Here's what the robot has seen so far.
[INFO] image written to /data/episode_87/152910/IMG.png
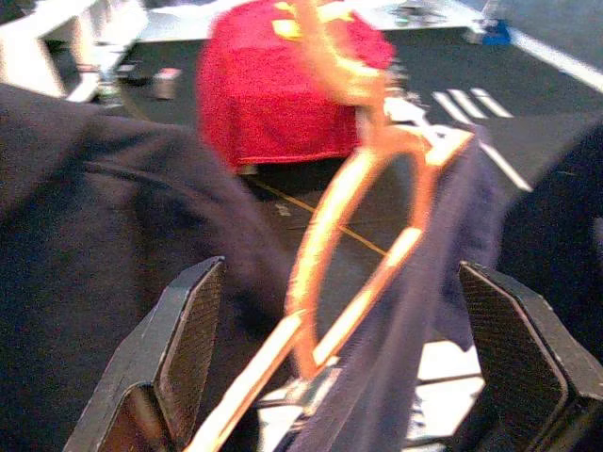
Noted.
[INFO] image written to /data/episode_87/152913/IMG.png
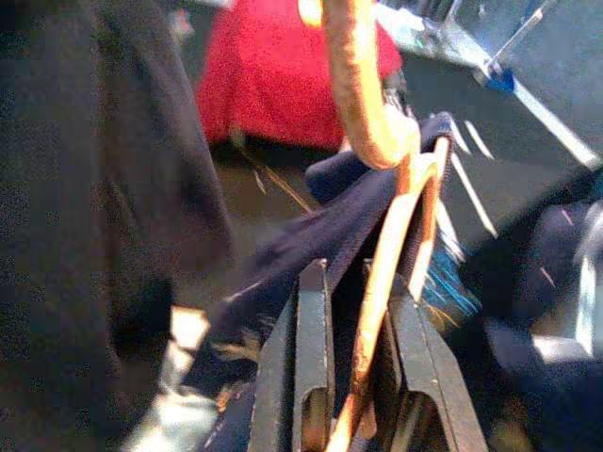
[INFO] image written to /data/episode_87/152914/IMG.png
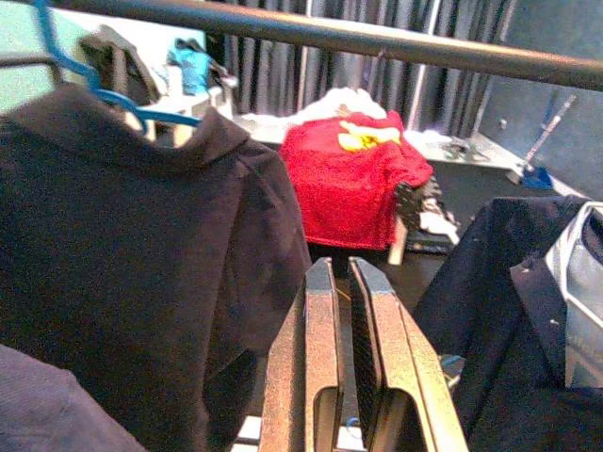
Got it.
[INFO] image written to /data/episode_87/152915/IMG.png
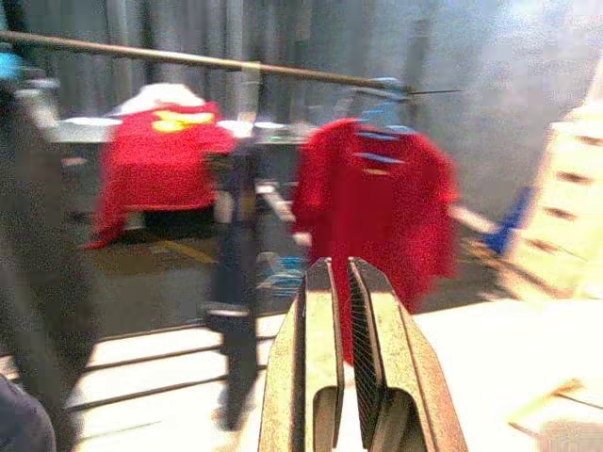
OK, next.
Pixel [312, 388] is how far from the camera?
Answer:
6.6cm
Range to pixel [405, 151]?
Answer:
81.2cm
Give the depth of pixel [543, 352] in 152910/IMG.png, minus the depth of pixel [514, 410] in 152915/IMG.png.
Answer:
-95.5cm
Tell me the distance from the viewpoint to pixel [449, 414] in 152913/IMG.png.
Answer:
6.3cm
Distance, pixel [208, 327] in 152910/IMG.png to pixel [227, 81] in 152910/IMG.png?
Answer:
94.3cm
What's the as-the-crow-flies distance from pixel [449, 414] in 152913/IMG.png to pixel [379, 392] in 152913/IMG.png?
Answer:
1.8cm
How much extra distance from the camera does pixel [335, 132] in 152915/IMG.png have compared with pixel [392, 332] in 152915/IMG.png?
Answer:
73.7cm
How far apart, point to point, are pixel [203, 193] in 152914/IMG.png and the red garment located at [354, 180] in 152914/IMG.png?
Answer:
91.9cm
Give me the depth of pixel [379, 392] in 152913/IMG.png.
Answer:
7.8cm
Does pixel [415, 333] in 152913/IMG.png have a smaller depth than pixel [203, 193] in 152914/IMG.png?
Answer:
yes
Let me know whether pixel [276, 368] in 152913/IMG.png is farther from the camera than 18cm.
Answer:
no
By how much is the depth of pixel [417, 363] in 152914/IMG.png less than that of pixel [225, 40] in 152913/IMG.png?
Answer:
89.9cm
